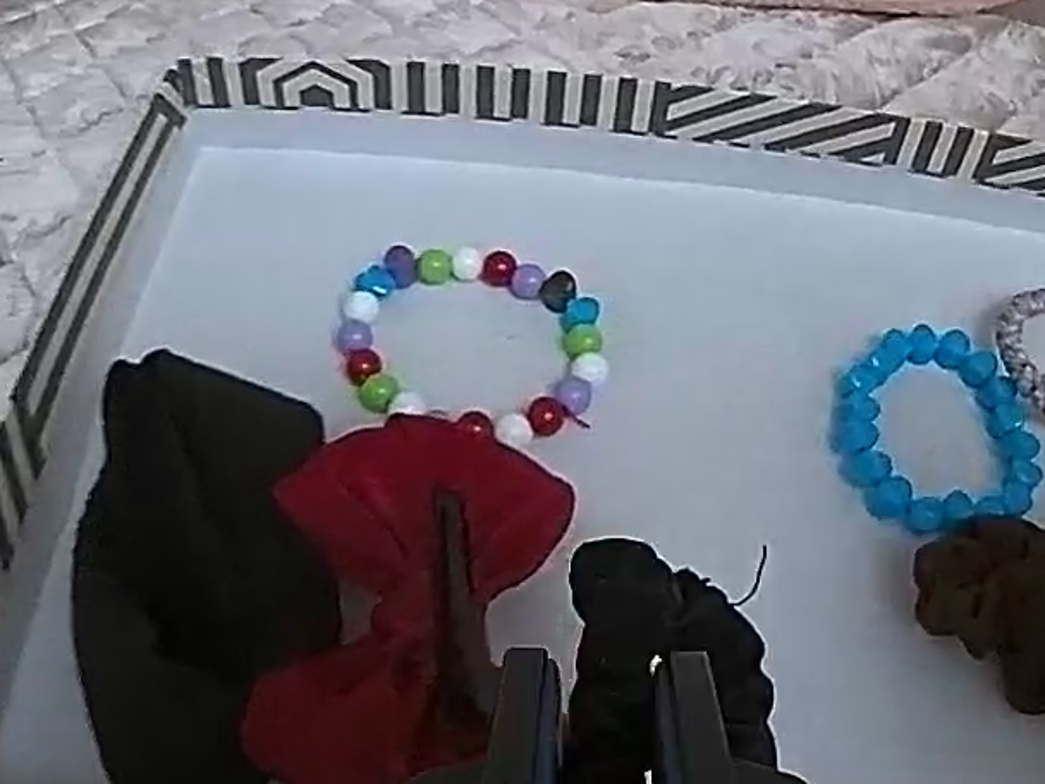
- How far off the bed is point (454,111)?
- Approximately 2.4 centimetres
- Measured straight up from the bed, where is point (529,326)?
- Approximately 0.0 centimetres
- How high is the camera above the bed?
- Approximately 22.0 centimetres
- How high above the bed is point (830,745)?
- Approximately 0.0 centimetres
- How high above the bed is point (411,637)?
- Approximately 3.4 centimetres
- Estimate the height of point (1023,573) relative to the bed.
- Approximately 2.4 centimetres
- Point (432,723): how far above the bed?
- Approximately 3.3 centimetres
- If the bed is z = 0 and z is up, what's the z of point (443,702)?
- Approximately 3.3 centimetres
